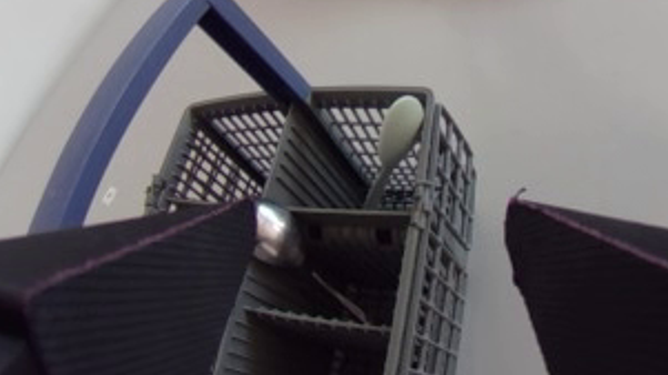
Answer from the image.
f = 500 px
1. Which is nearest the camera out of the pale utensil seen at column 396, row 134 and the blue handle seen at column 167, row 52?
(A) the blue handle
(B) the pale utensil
A
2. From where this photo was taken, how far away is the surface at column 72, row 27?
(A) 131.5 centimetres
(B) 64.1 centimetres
B
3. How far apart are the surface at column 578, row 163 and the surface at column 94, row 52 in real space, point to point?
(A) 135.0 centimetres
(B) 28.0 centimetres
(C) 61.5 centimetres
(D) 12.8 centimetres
C
